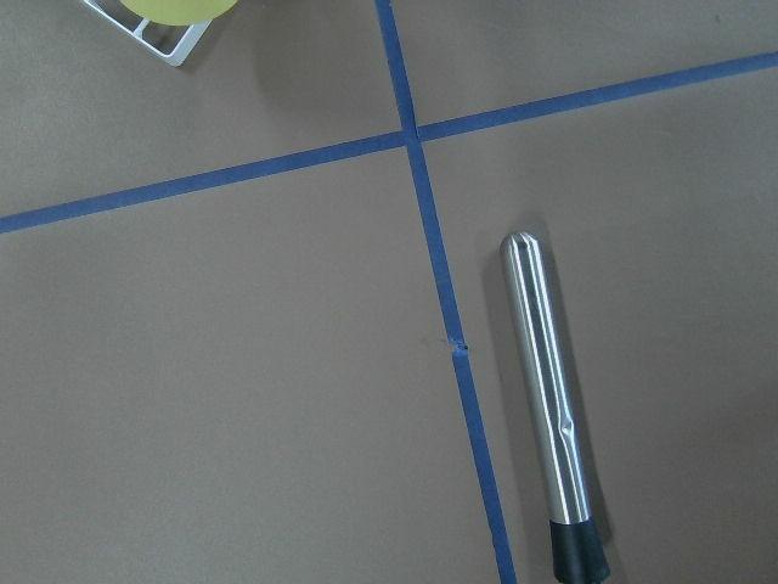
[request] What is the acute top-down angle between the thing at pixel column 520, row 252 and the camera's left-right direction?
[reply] around 80 deg
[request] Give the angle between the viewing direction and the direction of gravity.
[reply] around 1 deg
